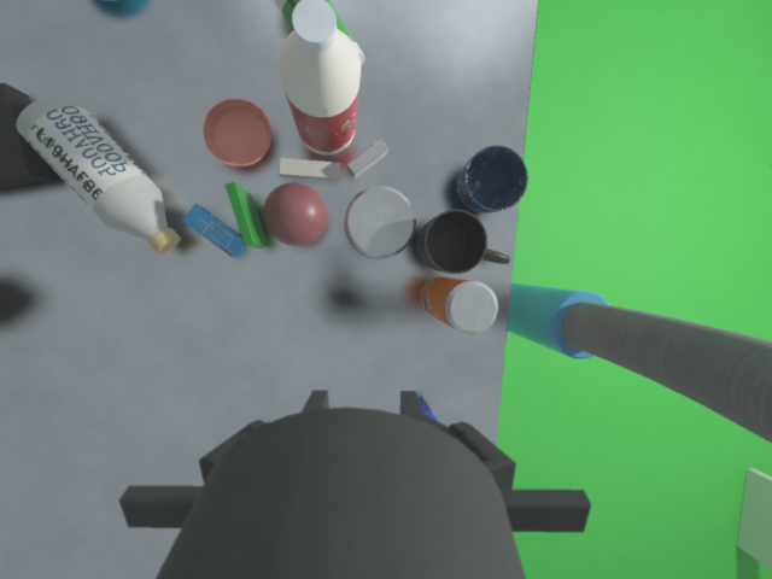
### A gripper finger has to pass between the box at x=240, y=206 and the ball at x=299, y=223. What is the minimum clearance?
0.9 cm

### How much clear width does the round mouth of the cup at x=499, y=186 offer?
7.2 cm

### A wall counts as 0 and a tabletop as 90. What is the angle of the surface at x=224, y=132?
90 deg

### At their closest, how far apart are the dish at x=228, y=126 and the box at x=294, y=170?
1.5 cm

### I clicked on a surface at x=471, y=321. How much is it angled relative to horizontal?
0 deg

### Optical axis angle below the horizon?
83 deg

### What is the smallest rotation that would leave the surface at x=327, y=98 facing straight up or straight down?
63 deg

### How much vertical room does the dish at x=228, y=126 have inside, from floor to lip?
1.7 cm

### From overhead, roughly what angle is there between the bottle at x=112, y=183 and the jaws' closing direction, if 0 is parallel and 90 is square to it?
49 deg

